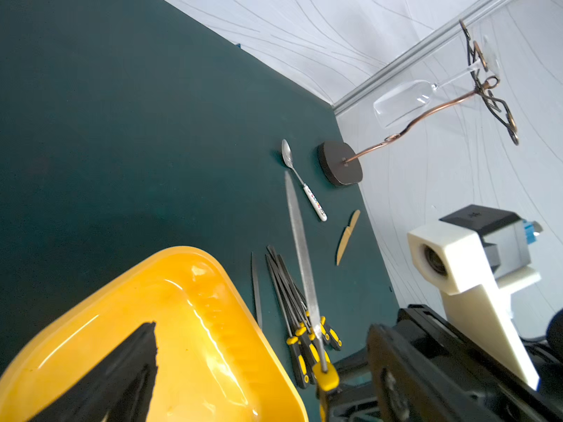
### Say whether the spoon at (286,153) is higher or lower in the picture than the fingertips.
higher

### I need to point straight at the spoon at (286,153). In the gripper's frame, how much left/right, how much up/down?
right: 1.6 in, down: 1.5 in

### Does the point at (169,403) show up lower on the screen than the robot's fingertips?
yes

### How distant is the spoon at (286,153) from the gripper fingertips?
roughly 16.0 in

